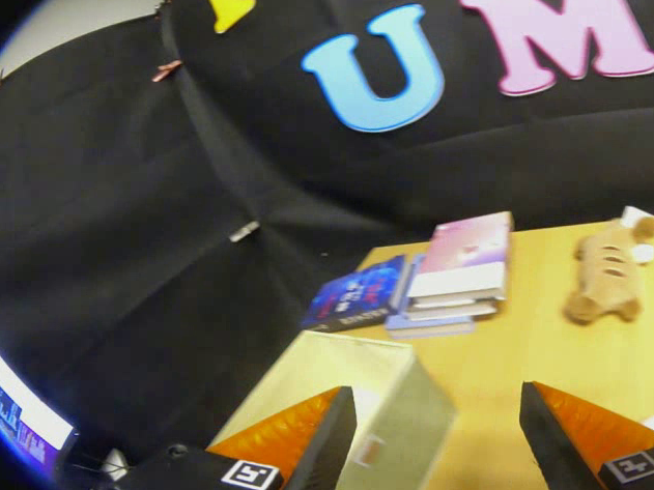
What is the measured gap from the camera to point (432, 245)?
2.113 feet

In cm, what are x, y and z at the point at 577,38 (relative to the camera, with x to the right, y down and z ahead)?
(41.9, -46.8, 39.4)

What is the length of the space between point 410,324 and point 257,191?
80.8 centimetres

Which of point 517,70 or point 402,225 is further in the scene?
point 402,225

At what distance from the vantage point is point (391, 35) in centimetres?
61.4

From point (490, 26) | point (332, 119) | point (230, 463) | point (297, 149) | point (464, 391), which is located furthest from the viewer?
point (297, 149)

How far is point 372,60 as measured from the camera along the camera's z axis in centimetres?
67.7

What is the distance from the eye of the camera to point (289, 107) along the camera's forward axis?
2.937 feet

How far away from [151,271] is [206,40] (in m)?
0.86

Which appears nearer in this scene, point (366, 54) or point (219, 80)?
point (366, 54)

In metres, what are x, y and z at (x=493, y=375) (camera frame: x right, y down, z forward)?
(0.223, 0.216, 0.404)

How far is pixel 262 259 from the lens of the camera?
1.21 meters

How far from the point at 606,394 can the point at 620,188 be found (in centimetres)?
51.6

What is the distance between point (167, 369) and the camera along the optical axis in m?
0.92

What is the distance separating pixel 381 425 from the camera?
288 millimetres

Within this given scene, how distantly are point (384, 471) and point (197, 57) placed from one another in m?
1.35

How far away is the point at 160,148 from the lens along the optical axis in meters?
1.03

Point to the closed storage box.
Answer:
(377,405)
